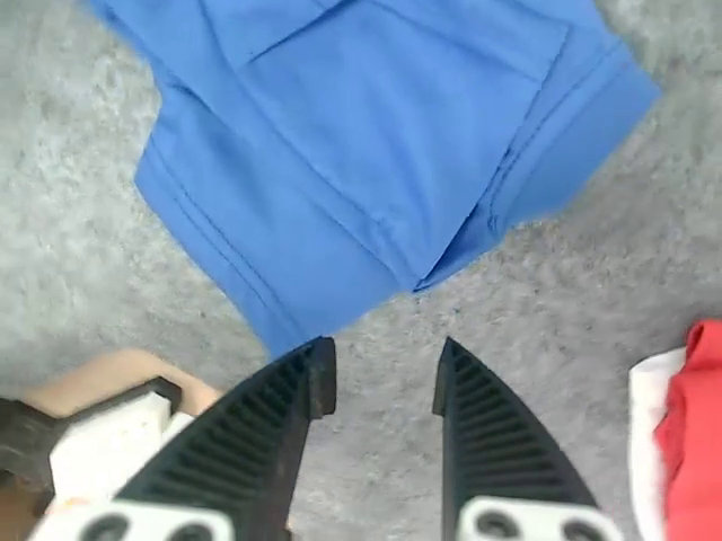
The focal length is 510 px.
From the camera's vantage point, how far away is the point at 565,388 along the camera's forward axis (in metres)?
0.26

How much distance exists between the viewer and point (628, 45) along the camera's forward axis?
0.20 m

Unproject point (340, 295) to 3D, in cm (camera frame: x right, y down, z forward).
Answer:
(-1.5, 1.1, 23.2)

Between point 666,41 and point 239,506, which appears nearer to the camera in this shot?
point 239,506

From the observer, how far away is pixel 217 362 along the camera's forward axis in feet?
0.80

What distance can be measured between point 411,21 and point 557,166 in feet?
0.23

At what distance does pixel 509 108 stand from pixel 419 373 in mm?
133

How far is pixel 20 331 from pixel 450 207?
0.653 feet

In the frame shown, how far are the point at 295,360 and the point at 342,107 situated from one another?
0.343 feet

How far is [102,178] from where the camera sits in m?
0.21

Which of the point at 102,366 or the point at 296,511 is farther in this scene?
the point at 296,511

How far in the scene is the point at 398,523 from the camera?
0.921 ft

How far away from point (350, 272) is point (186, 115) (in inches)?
3.61

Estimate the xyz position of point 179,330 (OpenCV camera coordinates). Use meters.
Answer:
(-0.089, 0.028, 0.237)

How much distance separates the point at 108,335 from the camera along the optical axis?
0.24m

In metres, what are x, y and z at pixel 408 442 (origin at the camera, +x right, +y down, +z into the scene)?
(0.019, 0.089, 0.263)

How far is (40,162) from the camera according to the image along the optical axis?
0.678ft

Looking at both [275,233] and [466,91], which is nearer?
[466,91]

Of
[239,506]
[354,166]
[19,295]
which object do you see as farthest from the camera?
[19,295]

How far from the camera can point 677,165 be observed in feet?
0.71

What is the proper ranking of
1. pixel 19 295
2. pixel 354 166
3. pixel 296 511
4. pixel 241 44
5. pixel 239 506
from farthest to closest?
pixel 296 511 → pixel 19 295 → pixel 354 166 → pixel 241 44 → pixel 239 506

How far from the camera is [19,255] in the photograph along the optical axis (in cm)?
21.9

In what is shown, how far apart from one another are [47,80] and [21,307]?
10.0 cm
